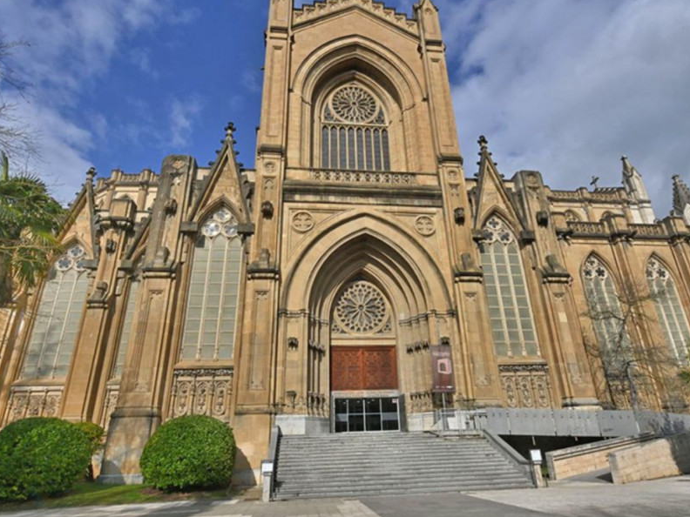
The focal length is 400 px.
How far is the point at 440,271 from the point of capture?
1929 centimetres

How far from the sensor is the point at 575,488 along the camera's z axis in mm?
10845

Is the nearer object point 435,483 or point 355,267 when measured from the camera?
point 435,483

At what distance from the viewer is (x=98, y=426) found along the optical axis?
629 inches

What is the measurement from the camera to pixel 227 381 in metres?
16.9

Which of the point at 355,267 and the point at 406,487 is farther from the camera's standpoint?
the point at 355,267

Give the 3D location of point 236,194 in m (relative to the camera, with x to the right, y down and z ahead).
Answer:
(-5.54, -3.27, 20.60)

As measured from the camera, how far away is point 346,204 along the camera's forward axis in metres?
20.6

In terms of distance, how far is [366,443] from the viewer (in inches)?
569

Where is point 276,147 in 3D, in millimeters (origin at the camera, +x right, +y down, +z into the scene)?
(-3556, -5774, 20972)

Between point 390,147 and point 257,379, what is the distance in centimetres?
1583

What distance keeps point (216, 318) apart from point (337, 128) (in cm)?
1384

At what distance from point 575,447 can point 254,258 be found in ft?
47.3

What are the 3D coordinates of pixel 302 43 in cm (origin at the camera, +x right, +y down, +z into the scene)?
(-266, -1355, 2538)

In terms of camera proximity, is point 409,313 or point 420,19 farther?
point 420,19

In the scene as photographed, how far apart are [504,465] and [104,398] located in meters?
16.7

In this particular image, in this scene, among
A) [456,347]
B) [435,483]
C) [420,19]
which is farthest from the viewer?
[420,19]

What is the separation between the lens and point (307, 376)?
17330 mm

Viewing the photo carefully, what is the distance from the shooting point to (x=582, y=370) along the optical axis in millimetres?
17905

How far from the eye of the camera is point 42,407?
1794 cm

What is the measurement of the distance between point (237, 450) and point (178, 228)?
10.3m

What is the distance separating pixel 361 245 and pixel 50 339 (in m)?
15.6

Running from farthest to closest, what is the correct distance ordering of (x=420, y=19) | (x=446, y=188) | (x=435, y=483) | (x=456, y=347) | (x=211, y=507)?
(x=420, y=19) → (x=446, y=188) → (x=456, y=347) → (x=435, y=483) → (x=211, y=507)
